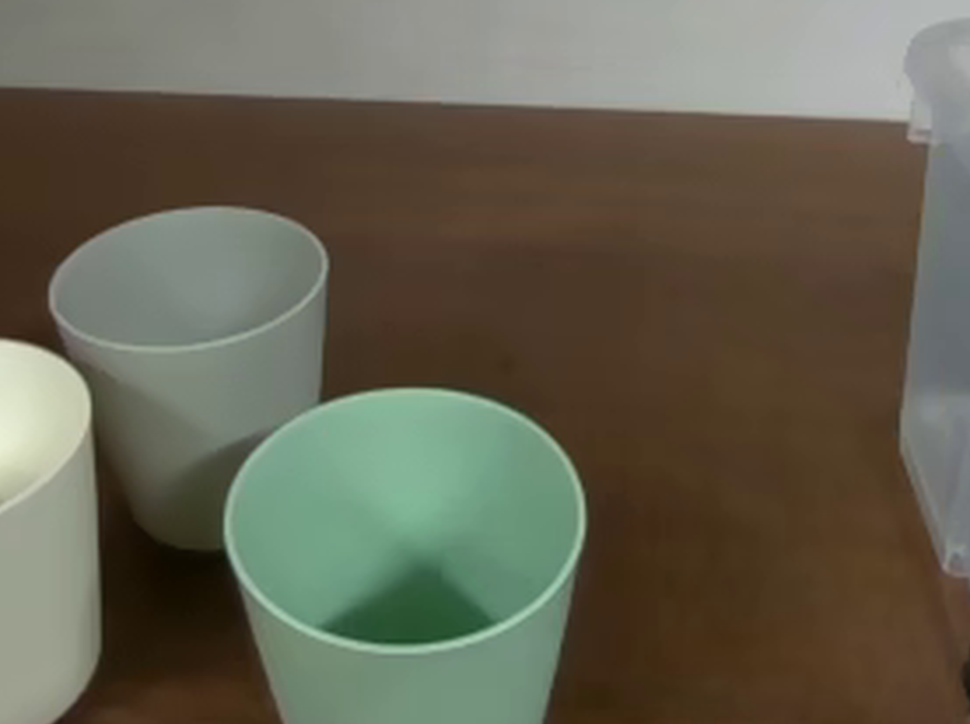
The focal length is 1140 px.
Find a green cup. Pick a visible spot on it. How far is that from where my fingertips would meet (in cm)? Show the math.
Where the fingertips would meet: at (433, 632), depth ≈ 9.5 cm
Green cup: at (407, 519), depth ≈ 28.7 cm
Ahead = object depth − fingertip depth = 28.7 − 9.5 = 19.2 cm
Right of the fingertips ≈ -0.8 cm
Down from the fingertips ≈ 3.9 cm
Total distance = √(ahead² + right² + down²) = √(19.2² + (-0.8)² + 3.9²) = 19.6 cm
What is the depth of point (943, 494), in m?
0.332
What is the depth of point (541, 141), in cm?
59.3
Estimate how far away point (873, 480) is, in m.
0.364
